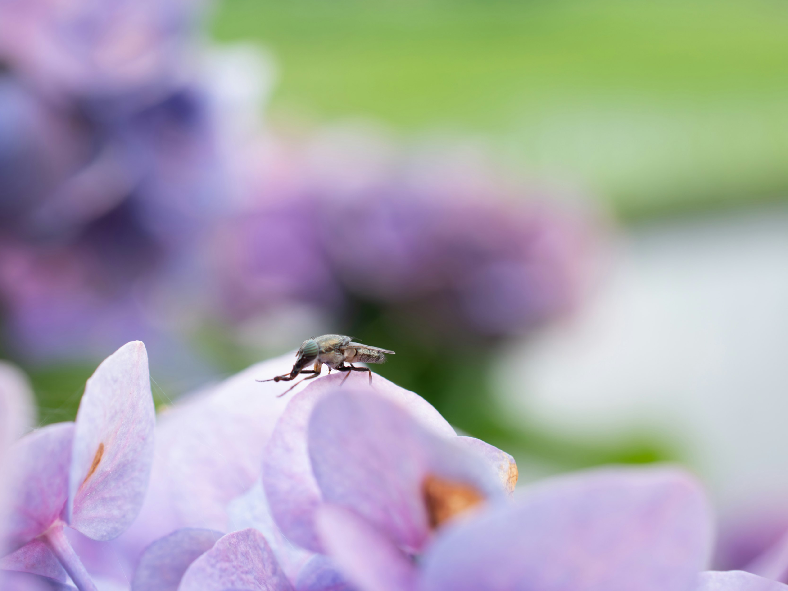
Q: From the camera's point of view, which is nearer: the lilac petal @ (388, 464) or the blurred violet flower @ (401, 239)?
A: the lilac petal
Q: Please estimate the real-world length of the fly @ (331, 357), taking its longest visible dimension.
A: 12 mm
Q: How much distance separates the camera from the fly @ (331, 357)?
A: 120 mm
